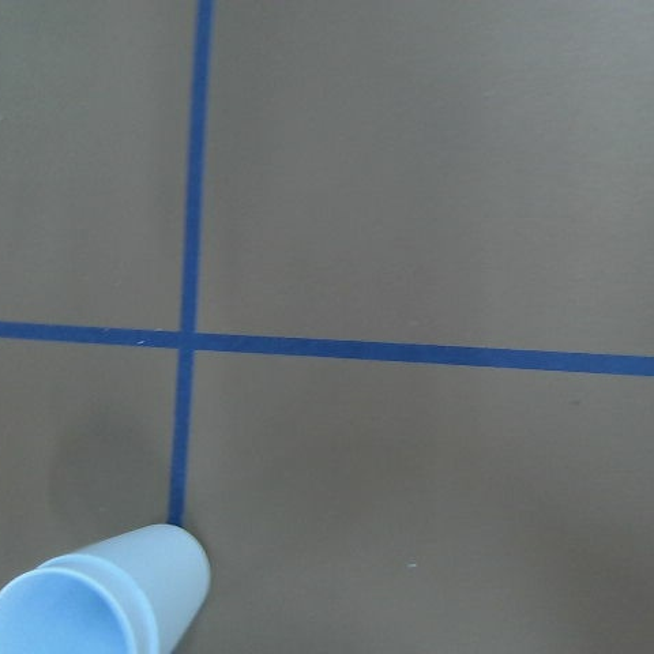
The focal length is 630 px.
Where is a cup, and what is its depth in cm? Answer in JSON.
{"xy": [127, 593], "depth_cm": 27.6}
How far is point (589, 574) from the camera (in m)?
0.324
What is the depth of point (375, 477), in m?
0.345
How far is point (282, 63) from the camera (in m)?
0.358
